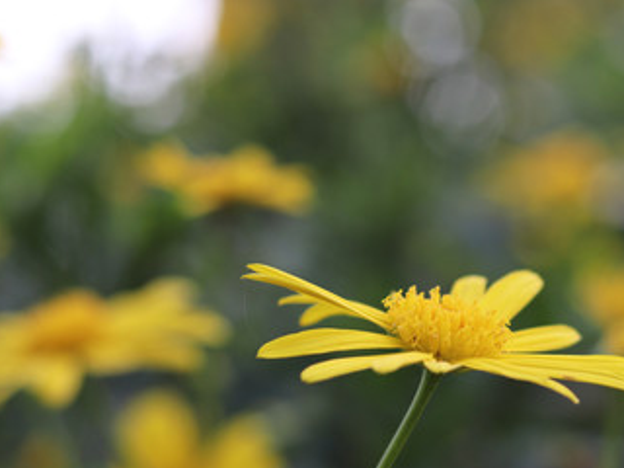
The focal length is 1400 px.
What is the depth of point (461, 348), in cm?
17.7
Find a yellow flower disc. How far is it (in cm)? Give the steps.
Location: (445, 324)
Edges: (385, 307), (507, 340)
Size in pixels = sqrt((507 - 385)^2 + (340 - 307)^2) = 126 px
True size ≈ 1.6 cm
Distance = focal length * true size / size in pixels = 1400 * 1.6 / 126 = 17.8 cm
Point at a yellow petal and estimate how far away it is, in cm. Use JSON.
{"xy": [584, 369], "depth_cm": 16.9}
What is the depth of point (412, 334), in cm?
17.9
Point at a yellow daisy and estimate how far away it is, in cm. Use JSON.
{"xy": [443, 334], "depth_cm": 17.8}
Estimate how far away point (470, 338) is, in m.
0.178
